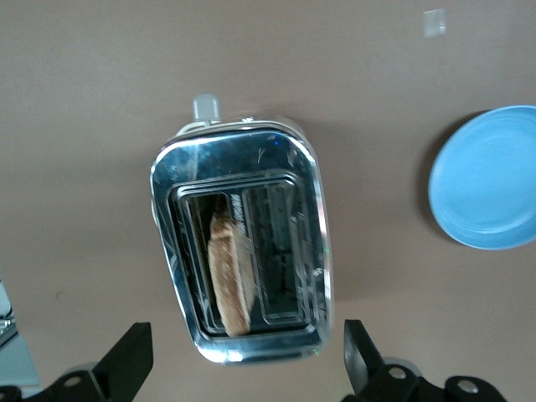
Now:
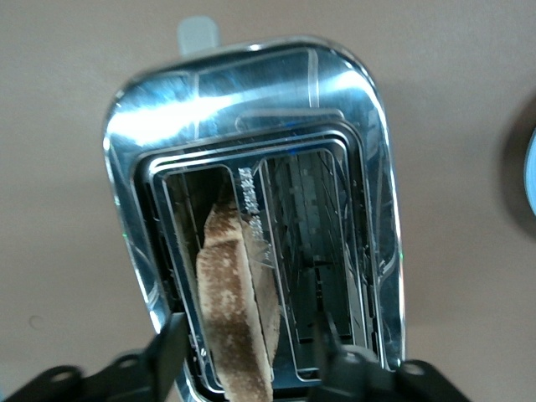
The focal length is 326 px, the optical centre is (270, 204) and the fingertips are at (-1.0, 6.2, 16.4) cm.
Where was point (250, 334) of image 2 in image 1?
[238, 288]
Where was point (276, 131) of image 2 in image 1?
[254, 175]
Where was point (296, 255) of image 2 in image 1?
[268, 245]
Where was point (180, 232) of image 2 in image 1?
[194, 230]
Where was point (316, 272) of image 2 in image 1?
[282, 258]
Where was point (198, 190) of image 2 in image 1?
[203, 203]
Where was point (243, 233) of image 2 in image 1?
[233, 232]
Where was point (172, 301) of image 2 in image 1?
[187, 273]
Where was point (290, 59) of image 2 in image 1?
[262, 136]
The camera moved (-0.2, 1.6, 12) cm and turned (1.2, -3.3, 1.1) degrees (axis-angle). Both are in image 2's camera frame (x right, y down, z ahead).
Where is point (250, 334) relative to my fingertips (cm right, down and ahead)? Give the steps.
Same point in image 1: (238, 288)
Lens distortion: small
With the camera's turn undone = (238, 288) rotated by (-1.2, 3.3, -1.1) degrees = (258, 295)
Shift in y = 295 - 334 = -39 px
Pixels from centre = 295 - 204 = 91 px
Depth = (focal length * move down - pixels from centre * move ahead) / shift = (326 * 1.6 - 91 * 12) / (-39) = (521.6 - 1092) / (-39) = -570.4 / (-39) = 14.6 cm
Right of the camera = (x - centre x) * depth / focal length = (250 - 270) * 14.6 / 326 = -0.9 cm
Down from the camera = (y - centre y) * depth / focal length = (334 - 204) * 14.6 / 326 = 5.8 cm
Offset = (right, down, depth) - fingertips = (-0.9, 5.8, 14.6) - (-1.0, 6.2, 16.4) = (0.1, -0.4, -1.8) cm
Would the fingertips close on that exact spot? yes
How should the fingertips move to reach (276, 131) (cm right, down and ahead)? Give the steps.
Same point in image 1: (254, 175)
Lens distortion: small
With the camera's turn undone = (254, 175) rotated by (-1.2, 3.3, -1.1) degrees = (272, 182)
Shift in y = 182 - 131 = 51 px
Pixels from centre = 182 - 204 = -22 px
Depth = (focal length * move down - pixels from centre * move ahead) / shift = (326 * 1.6 - (-22) * 12) / 51 = (521.6 - (-264)) / 51 = 785.6 / 51 = 15.4 cm
Right of the camera = (x - centre x) * depth / focal length = (276 - 270) * 15.4 / 326 = 0.3 cm
Down from the camera = (y - centre y) * depth / focal length = (131 - 204) * 15.4 / 326 = -3.4 cm
Offset = (right, down, depth) - fingertips = (0.3, -3.4, 15.4) - (-1.0, 6.2, 16.4) = (1.3, -9.6, -1.0) cm
Would the fingertips close on that exact spot? no
